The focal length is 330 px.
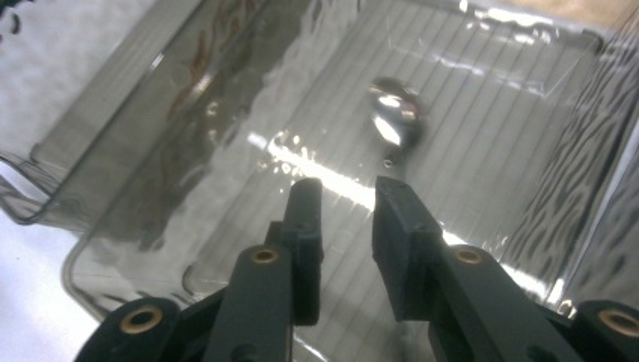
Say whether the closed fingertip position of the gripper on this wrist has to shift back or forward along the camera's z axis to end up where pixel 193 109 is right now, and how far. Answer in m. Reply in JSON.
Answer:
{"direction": "forward", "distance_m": 0.036}

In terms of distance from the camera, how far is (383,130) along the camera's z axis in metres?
0.202

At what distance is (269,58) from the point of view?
6.96 inches

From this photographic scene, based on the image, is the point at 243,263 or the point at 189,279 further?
the point at 189,279

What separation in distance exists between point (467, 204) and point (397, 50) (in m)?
0.113

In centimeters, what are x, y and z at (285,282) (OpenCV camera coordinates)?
(-0.6, 1.9, 6.2)

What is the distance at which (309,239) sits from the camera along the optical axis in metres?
0.075

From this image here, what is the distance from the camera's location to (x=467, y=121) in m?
0.193

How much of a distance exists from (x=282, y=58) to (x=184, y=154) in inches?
3.10

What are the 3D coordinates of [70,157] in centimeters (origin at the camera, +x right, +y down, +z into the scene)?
(-19.2, -1.8, 25.1)

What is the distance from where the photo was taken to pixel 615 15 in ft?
0.598

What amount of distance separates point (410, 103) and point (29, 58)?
0.272m

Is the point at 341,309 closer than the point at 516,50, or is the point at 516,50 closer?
the point at 341,309

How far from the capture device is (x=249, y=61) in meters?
0.166

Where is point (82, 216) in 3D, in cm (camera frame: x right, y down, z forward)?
(-11.5, 1.7, 15.8)

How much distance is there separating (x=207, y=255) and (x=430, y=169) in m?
0.142

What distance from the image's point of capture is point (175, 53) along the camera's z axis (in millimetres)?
162

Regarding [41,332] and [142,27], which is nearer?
[41,332]

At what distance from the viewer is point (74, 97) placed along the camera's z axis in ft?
0.886

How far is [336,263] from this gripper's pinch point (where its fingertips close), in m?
0.079

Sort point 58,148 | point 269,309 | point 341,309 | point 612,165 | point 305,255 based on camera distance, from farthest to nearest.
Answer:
point 58,148 > point 341,309 > point 612,165 > point 305,255 > point 269,309

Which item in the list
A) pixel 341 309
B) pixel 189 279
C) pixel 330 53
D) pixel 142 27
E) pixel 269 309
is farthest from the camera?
pixel 142 27

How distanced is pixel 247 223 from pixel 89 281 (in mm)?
86

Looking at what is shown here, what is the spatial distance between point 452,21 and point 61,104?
30.6 centimetres

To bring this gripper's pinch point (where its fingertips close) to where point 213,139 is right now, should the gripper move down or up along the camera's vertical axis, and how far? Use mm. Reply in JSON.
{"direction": "up", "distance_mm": 28}

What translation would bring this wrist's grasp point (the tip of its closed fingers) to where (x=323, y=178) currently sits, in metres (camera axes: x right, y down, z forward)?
(-0.006, -0.008, 0.088)

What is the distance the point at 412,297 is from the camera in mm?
79
